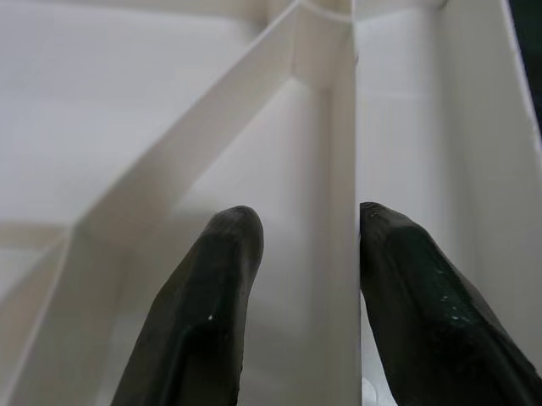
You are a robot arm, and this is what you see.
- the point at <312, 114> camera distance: 14.7 centimetres.
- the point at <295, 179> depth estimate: 13.4 centimetres.
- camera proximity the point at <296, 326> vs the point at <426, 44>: The point at <296, 326>.
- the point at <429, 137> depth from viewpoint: 14.0 centimetres.
